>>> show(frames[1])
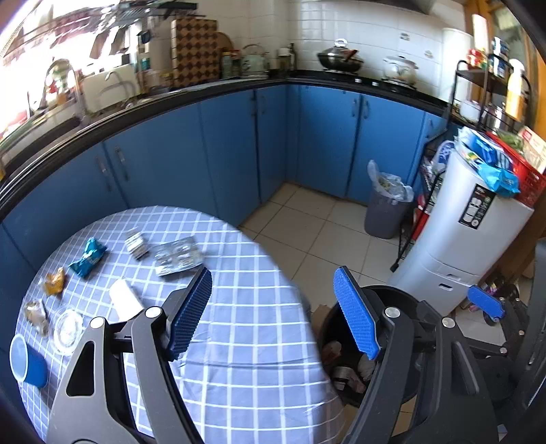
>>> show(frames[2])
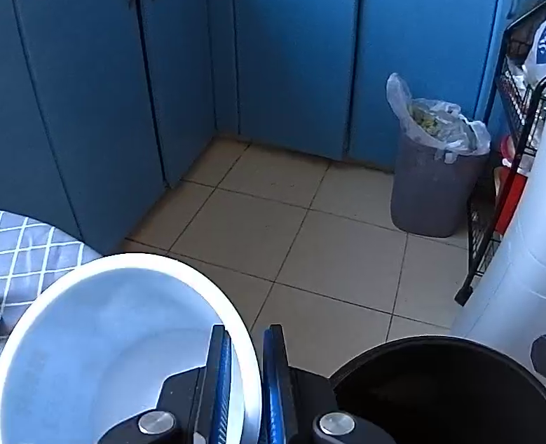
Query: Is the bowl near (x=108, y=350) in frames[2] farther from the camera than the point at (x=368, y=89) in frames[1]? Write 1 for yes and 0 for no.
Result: 0
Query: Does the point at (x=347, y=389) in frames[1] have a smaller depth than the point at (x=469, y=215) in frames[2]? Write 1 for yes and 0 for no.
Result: 1
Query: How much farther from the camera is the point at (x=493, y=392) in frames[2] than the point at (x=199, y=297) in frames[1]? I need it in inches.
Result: 8.2
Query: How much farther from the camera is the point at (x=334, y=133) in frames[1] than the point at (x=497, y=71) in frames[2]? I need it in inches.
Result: 7.3
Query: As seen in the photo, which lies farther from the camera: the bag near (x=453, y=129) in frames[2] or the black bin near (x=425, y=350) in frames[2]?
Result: bag
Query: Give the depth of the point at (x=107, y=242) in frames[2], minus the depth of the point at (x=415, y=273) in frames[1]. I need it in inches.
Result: 15.4
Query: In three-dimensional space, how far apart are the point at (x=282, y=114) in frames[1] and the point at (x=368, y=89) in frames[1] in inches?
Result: 20.9
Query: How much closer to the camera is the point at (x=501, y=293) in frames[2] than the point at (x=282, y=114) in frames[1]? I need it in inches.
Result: 18.9
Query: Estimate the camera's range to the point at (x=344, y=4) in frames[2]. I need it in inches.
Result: 42.1
